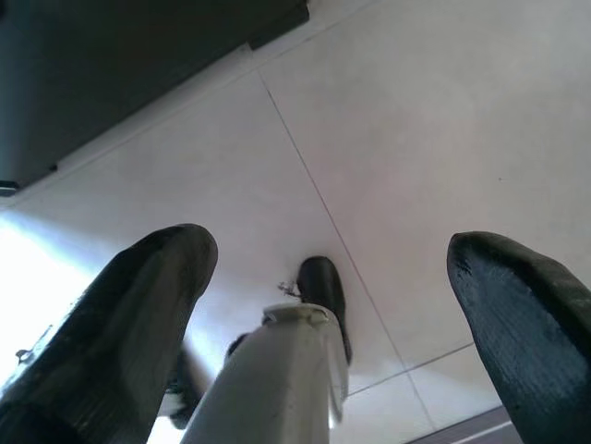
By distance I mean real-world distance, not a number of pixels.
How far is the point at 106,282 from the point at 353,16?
606 mm

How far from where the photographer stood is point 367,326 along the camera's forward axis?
62.5 centimetres

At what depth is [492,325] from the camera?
80 mm

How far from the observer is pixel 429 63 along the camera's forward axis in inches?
22.01

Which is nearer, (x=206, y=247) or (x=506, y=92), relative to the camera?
(x=206, y=247)

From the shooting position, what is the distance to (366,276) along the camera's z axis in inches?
24.40

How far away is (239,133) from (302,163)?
11.3 cm

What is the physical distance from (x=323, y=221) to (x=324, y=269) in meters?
0.08

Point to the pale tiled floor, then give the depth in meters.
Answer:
(405,110), 0.572 meters

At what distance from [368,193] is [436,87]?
0.19 meters

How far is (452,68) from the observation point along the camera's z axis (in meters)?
0.56

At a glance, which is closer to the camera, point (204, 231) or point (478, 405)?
point (204, 231)

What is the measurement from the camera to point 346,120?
58.6 cm

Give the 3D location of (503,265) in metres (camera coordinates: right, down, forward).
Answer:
(0.041, 0.009, 0.074)

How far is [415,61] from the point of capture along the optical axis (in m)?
0.56

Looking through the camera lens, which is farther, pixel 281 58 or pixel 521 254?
pixel 281 58

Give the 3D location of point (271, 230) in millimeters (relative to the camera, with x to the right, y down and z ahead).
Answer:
(-41, 22, 619)

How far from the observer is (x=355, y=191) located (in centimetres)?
60.1
